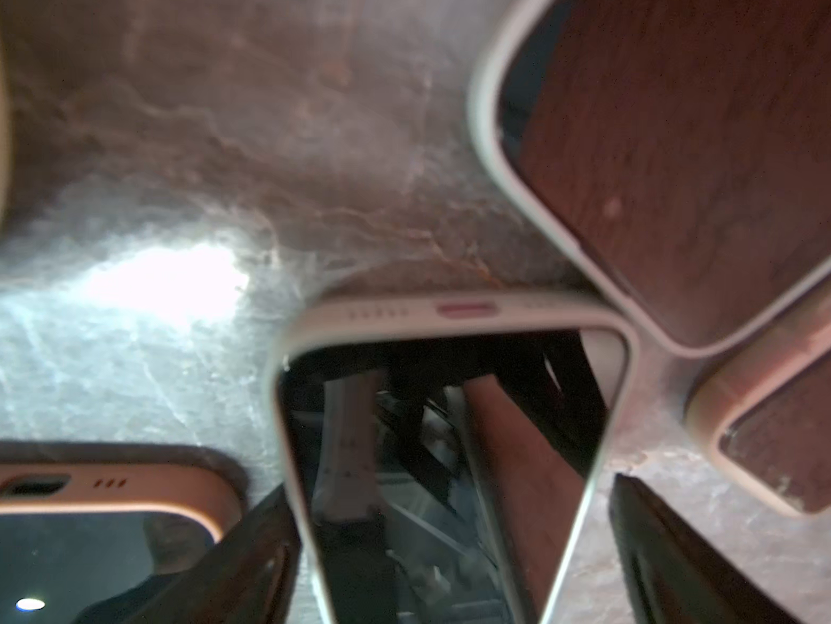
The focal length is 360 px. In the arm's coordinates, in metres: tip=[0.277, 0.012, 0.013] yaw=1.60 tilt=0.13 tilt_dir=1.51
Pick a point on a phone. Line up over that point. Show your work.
Phone: pixel (70, 540)
Where the gripper would land: (452, 476)
Offset right in the picture: about -0.089 m
Offset up in the picture: about 0.005 m, after correcting for the viewing angle (in raw pixels, the point is below the landing spot)
Picture right, in the arm's axes = (cos(yaw), sin(yaw)) = (cos(1.60), sin(1.60)) = (-0.029, 1.000)
Picture up, in the arm's axes = (-sin(yaw), cos(yaw)) = (-1.000, -0.029)
Move = offset right * picture right + offset up * picture up = -0.089 * (-0.029, 1.000) + 0.005 * (-1.000, -0.029) = (-0.002, -0.089) m
Goal = tip + move = (0.277, 0.012) + (-0.002, -0.089) = (0.275, -0.077) m
Length of the move = sqrt((-0.002)^2 + (-0.089)^2) = 0.089 m
Lined up already (within 0.02 m)? 0.089 >= 0.02, so no
